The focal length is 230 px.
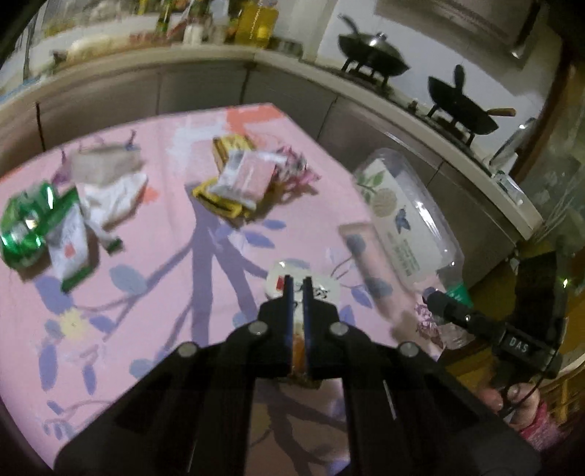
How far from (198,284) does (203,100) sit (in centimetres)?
73.3

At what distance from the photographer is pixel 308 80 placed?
0.62 metres

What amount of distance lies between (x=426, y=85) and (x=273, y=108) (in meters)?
0.85

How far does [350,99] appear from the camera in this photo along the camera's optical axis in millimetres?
583

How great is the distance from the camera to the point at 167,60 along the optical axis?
0.43 meters

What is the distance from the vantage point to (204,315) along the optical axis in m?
0.17

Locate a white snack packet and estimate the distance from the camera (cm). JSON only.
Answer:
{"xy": [322, 287], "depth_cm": 23.3}

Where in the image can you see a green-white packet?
[70,249]

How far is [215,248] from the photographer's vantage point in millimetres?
220

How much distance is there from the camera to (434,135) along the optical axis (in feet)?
1.58

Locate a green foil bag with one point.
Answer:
(26, 223)

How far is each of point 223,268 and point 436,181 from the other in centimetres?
60.9

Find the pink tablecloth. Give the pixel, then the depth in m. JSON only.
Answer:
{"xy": [165, 293], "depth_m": 0.172}

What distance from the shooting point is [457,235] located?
57.1 cm

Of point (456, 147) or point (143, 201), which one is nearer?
point (143, 201)

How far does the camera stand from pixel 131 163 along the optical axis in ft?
0.72

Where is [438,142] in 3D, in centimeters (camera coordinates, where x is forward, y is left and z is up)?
(48.3, -38.1, 23.9)

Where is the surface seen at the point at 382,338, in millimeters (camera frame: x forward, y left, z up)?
(217, -97, -119)

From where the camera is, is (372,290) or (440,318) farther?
(372,290)

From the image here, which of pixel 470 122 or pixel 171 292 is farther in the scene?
pixel 470 122

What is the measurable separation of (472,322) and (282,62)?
0.84 metres

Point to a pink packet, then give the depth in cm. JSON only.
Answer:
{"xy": [238, 179], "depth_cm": 22.4}
